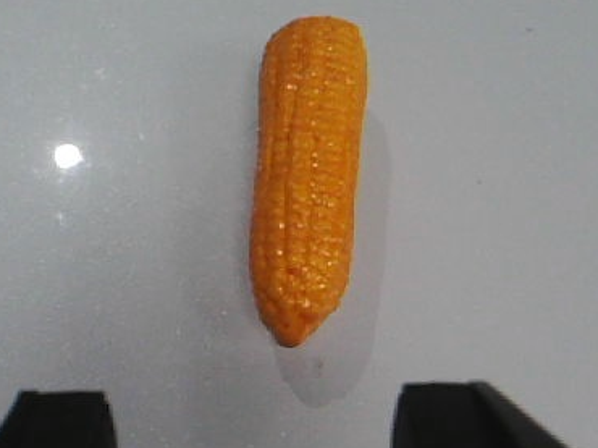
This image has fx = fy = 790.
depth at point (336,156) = 30 cm
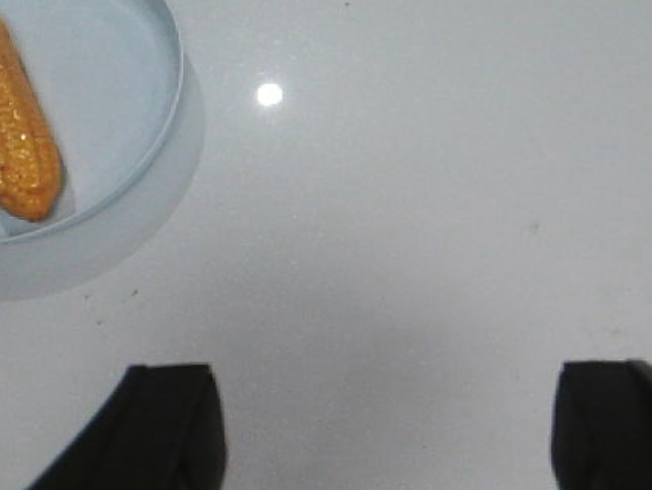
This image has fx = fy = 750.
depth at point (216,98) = 41 cm
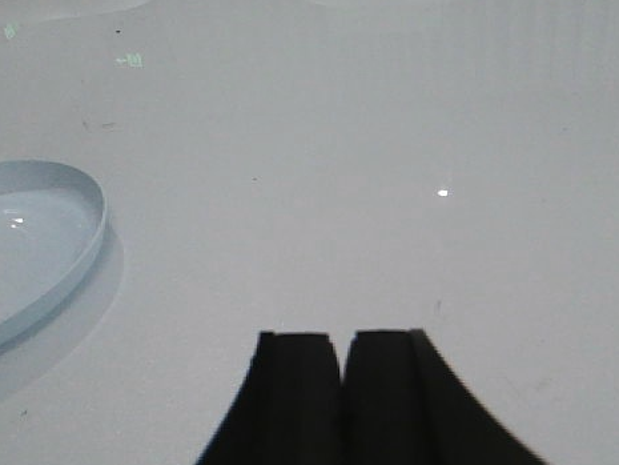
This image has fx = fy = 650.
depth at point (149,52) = 65 cm
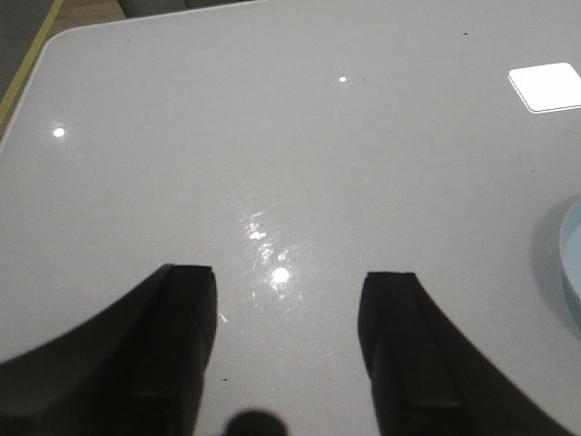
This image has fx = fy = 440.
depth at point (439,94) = 54 cm
